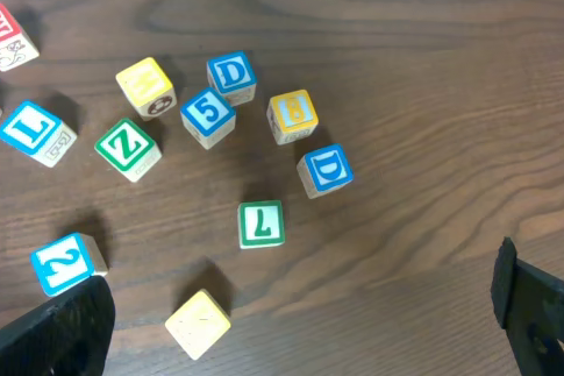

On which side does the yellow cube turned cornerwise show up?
left
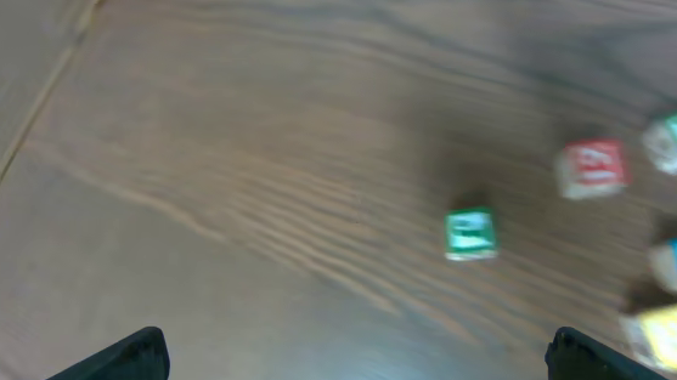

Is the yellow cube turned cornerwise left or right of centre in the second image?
right
